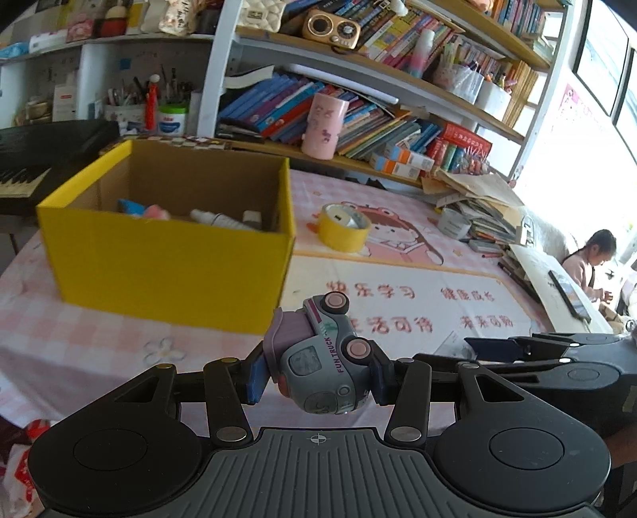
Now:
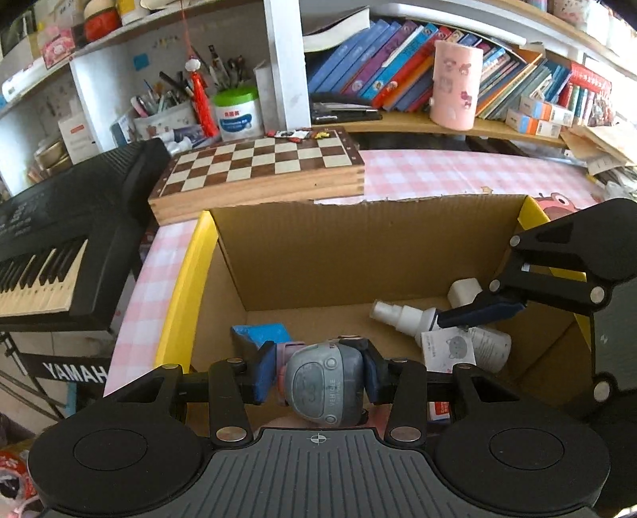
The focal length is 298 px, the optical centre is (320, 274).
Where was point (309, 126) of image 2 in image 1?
[211, 137]
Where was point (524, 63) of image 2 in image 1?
[393, 117]
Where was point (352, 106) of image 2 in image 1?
[247, 131]
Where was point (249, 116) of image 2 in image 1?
[178, 124]
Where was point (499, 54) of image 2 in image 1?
[371, 109]
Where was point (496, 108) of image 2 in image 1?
[362, 151]
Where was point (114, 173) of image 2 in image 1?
[82, 134]
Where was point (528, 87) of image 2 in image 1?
[395, 137]
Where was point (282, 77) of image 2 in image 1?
[203, 100]
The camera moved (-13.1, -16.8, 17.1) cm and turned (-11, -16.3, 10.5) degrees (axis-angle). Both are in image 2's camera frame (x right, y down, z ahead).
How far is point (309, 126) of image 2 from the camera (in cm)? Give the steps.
Match in image 1: (211, 137)
Lens distortion: too large to triangulate
Estimated depth ≈ 43.9 cm
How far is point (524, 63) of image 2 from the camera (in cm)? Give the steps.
Match in image 1: (393, 117)
Lens distortion: too large to triangulate
Estimated depth ≈ 38.7 cm
